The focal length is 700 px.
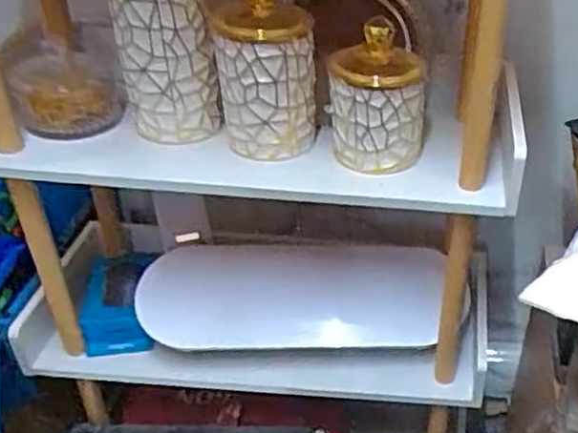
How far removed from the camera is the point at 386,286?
905 mm

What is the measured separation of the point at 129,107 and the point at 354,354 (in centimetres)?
39.5

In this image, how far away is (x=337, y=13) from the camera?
903mm

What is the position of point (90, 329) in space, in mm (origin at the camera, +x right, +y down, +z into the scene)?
(-247, 149, 1000)

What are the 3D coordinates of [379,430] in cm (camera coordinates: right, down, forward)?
(14.9, 34.9, 112.8)

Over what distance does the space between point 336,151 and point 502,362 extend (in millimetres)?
556

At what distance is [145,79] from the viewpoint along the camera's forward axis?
0.78 m

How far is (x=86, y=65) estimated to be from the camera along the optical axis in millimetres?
857

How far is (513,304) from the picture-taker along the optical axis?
1.11m

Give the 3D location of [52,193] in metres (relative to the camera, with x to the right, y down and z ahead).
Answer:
(-0.322, -0.031, 1.111)

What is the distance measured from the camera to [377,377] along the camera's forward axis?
90.2 centimetres

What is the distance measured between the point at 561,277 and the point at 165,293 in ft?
1.83

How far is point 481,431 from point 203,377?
0.56 m

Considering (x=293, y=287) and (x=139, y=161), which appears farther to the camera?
(x=293, y=287)

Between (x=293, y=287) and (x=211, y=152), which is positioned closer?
(x=211, y=152)

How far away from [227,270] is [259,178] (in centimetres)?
24.0

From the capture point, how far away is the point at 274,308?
36.62 inches

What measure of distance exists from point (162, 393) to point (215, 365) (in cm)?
22.0

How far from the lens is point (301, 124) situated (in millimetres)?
762

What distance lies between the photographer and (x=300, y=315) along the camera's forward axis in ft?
3.03
